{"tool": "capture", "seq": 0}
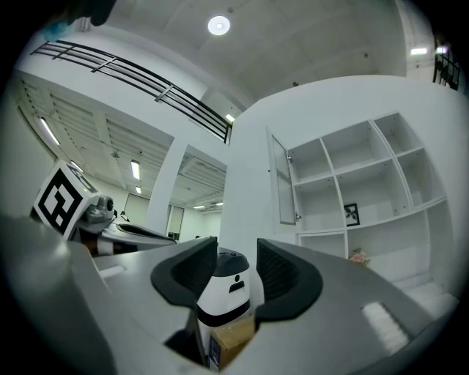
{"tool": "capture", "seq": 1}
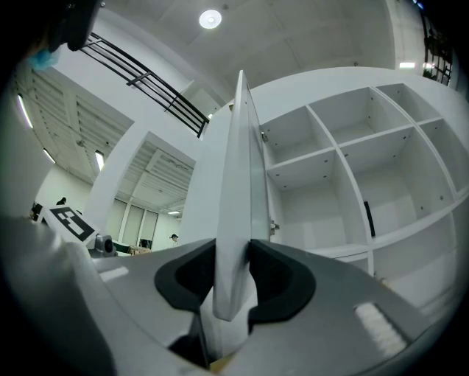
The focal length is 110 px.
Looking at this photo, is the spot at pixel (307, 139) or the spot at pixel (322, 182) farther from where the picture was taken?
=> spot at pixel (307, 139)
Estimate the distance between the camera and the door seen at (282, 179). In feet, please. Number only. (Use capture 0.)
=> 2.0
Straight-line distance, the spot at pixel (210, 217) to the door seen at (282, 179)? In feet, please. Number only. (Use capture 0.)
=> 19.8
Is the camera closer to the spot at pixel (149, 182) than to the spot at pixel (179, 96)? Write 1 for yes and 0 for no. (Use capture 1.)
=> 0
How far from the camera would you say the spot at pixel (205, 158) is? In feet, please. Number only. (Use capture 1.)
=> 4.6
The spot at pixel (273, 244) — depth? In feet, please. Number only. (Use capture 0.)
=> 0.3
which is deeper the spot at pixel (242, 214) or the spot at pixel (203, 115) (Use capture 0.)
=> spot at pixel (203, 115)
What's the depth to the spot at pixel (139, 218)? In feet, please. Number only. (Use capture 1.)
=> 16.2
